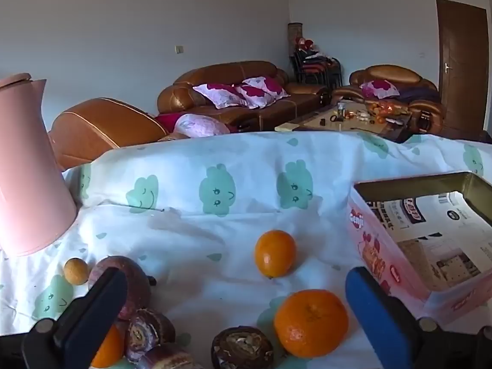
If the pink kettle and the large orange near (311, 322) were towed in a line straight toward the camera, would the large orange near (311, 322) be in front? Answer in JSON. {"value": "yes"}
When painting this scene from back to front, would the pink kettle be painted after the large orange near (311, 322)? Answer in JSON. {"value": "no"}
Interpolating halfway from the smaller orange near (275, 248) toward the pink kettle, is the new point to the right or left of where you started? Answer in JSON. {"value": "left"}
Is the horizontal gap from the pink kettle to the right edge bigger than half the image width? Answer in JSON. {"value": "yes"}
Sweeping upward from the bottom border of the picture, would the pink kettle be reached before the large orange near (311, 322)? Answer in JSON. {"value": "no"}
